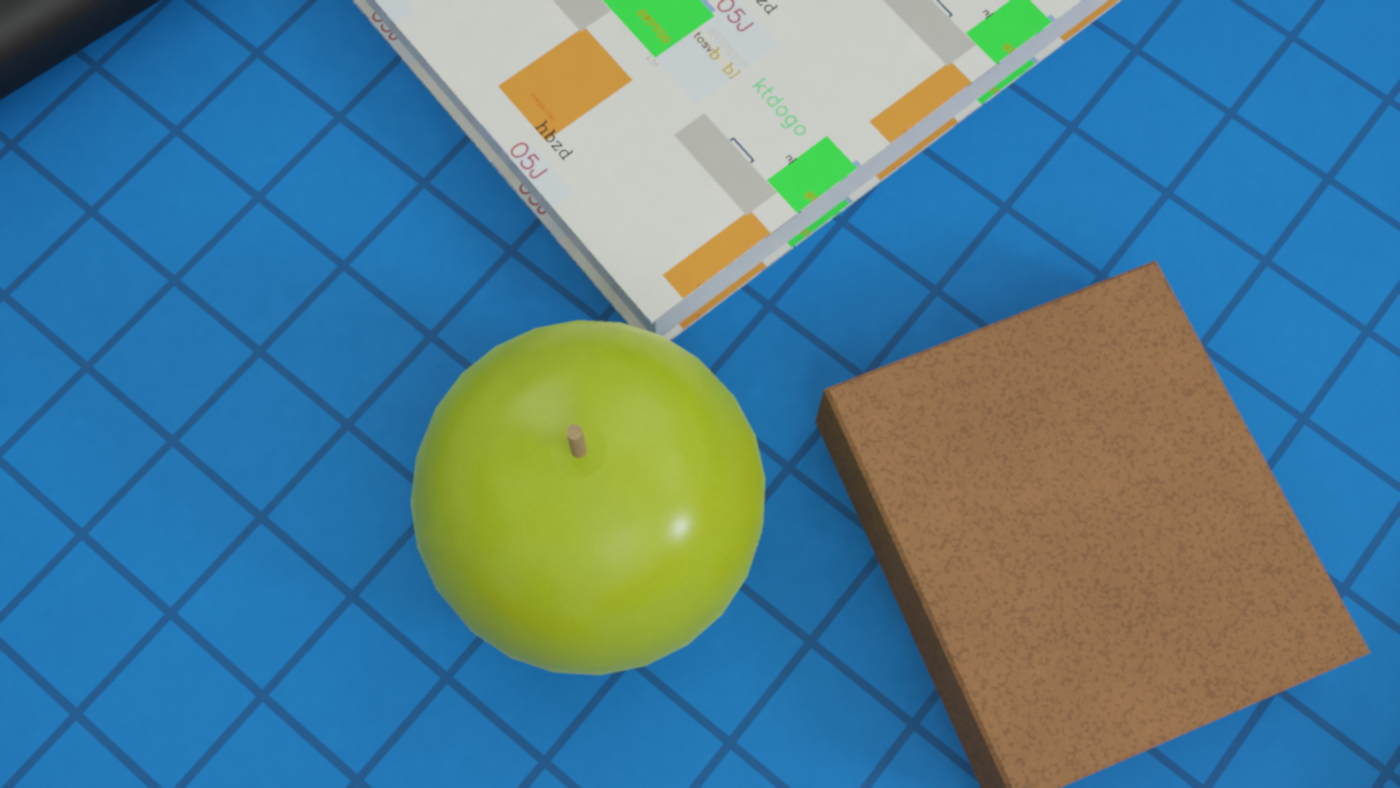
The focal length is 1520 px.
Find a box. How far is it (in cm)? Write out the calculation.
Position in the image: (1082, 533)
Endpoints: (995, 323), (1182, 734)
Apparent size = √((1182 - 995)² + (734 - 323)²) = 452 px
Actual size ≈ 8.2 cm
Distance from the camera = focal length × actual size / apparent size = 1520 × 8.2 / 452 = 27.6 cm
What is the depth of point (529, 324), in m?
0.312
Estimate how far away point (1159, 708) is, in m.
0.267
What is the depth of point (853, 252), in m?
0.318
